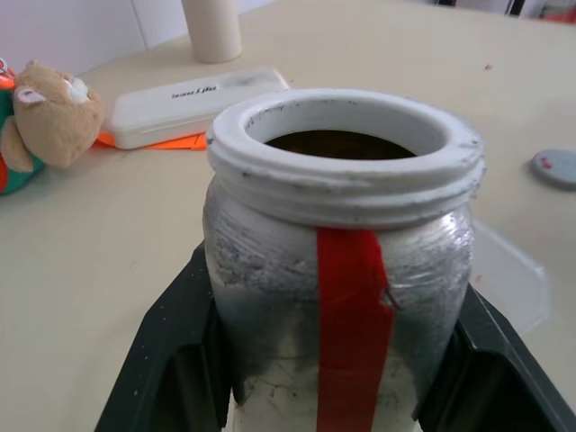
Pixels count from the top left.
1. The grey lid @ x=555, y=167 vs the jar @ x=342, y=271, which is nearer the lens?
The jar
